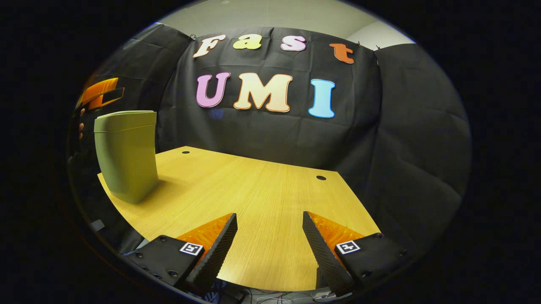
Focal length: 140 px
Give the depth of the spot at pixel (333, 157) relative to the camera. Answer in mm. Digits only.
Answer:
819
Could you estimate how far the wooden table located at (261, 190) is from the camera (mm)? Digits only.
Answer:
504
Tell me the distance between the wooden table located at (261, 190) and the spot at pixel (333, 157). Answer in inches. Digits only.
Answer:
22.6
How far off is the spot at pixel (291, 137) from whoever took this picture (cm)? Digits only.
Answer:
83.1
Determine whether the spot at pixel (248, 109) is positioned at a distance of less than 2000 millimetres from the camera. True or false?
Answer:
true
